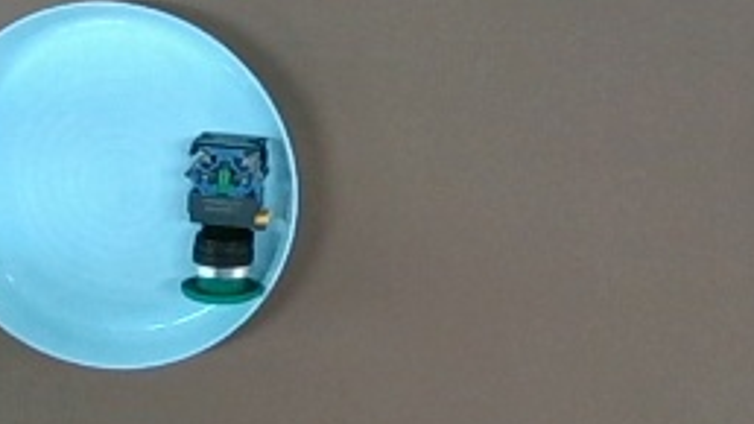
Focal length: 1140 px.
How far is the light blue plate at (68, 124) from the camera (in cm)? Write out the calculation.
Physical size ≈ 18.2 cm
Edges: (111, 4), (111, 366)
Size in the image = 366 - 4 = 362 px
Depth = focal length × physical size / size in the image = 1140 × 18.2 / 362 = 57.3 cm
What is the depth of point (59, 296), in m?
0.578
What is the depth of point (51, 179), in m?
0.570
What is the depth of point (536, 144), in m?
0.552
